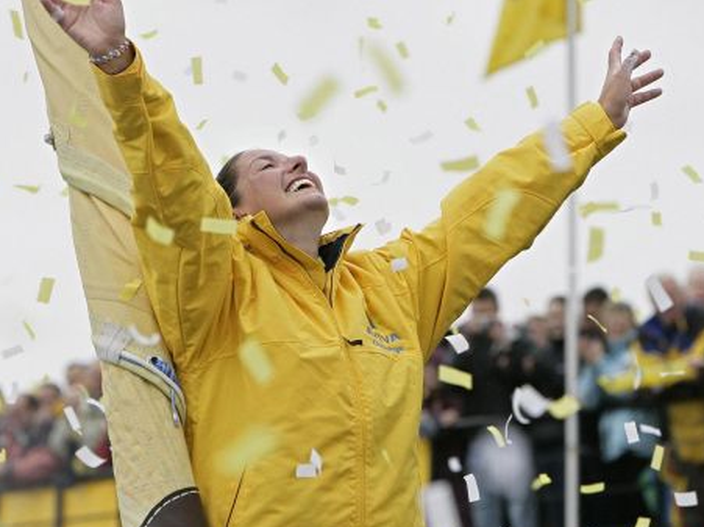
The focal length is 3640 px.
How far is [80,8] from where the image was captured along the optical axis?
9.00m

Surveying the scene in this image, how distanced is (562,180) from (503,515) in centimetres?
1131

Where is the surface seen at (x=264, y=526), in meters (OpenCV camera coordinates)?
(-0.22, 0.68, 9.36)

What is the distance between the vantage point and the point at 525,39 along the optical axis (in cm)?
2562

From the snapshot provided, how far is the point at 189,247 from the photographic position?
941cm

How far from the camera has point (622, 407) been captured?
21.1 m

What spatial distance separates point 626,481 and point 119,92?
12.8 meters

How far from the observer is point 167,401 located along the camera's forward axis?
9.75m

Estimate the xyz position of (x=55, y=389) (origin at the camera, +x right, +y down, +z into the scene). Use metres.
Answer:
(-1.98, 0.84, 24.35)

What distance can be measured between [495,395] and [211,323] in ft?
41.0

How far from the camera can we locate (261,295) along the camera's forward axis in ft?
32.1

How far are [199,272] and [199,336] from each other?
28cm

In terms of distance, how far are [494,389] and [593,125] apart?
1139cm

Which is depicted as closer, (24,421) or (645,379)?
(645,379)

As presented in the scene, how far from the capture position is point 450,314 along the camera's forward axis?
1079cm

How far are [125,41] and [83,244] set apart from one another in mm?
1409

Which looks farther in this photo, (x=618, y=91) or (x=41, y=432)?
(x=41, y=432)

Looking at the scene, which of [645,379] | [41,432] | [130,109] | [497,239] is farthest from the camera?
[41,432]

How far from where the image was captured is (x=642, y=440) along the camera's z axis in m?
21.1

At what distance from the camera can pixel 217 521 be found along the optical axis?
31.3 feet

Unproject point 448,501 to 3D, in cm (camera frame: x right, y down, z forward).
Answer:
(60, 147, 2255)

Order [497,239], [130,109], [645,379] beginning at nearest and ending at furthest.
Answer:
[130,109] → [497,239] → [645,379]

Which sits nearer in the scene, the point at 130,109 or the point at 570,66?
the point at 130,109
